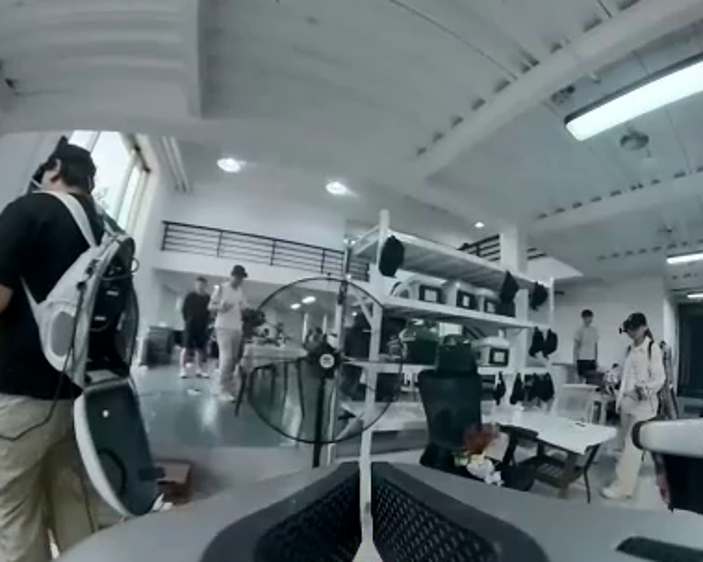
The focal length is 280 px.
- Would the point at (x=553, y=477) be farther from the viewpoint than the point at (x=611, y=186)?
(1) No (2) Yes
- (1) No
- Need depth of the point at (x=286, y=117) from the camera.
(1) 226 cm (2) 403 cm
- (1) 226 cm
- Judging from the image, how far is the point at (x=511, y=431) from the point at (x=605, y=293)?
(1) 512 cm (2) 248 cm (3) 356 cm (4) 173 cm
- (1) 512 cm
